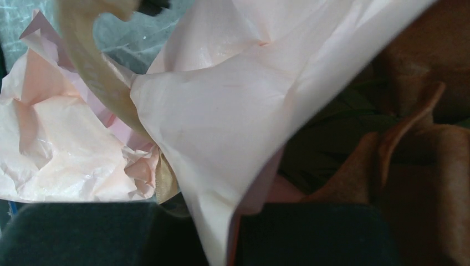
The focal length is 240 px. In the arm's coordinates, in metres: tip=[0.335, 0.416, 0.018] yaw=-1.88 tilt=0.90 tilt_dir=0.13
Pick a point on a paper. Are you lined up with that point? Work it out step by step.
Paper: at (258, 59)
Where the gripper would land if lowered vertically: (232, 161)
Gap right in the image ≈ 0.046 m
Gap up in the image ≈ 0.046 m
Image right, in the arm's axes = (cos(yaw), sin(yaw)) = (cos(-1.88), sin(-1.88)) = (-0.304, -0.953)
Image up, in the arm's axes = (-sin(yaw), cos(yaw)) = (0.953, -0.304)
Move = gap right · image right + gap up · image up = 0.046 · (-0.304, -0.953) + 0.046 · (0.953, -0.304) = (0.030, -0.058) m
Target = tip + move = (0.335, 0.416) + (0.030, -0.058) = (0.365, 0.358) m
Distance to move = √(0.030² + (-0.058)²) = 0.065 m
Lined up (within 0.02 m)? 0.065 ≥ 0.02, so no
